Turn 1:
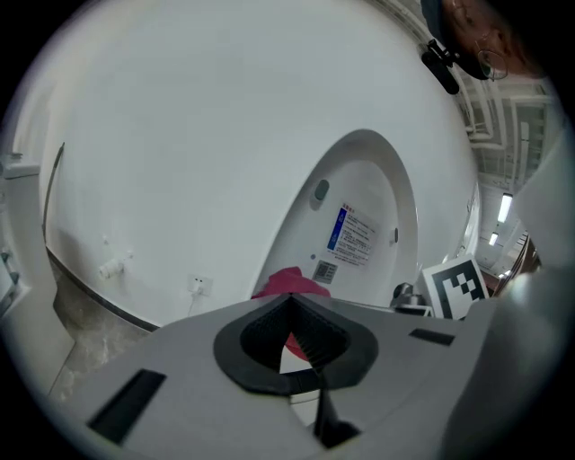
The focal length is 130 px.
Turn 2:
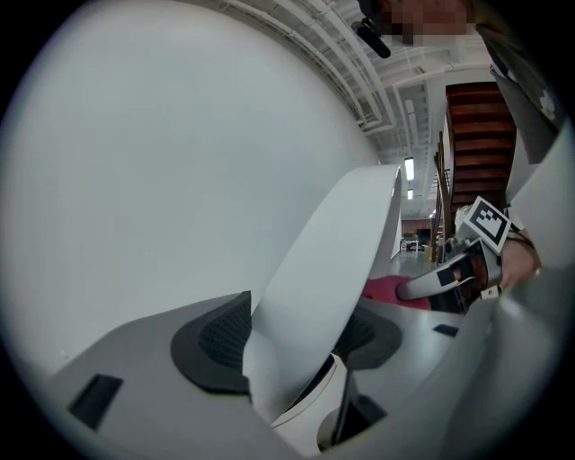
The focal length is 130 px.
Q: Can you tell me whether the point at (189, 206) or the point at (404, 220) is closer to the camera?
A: The point at (189, 206).
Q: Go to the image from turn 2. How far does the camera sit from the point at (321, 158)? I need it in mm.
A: Roughly 813 mm.
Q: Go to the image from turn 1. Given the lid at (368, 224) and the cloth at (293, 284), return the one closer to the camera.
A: The cloth is closest.
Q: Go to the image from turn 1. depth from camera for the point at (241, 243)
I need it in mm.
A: It's 398 mm away.
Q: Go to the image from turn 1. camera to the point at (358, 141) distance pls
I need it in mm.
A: It's about 222 mm away.
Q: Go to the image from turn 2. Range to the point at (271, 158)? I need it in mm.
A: About 557 mm.
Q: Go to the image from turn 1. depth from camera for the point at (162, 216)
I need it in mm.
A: 315 mm or so.
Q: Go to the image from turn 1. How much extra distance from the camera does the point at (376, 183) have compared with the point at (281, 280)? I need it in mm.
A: It's 103 mm deeper.
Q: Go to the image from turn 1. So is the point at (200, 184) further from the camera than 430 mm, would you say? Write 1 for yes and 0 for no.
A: 0
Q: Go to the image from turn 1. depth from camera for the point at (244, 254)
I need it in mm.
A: The depth is 408 mm.
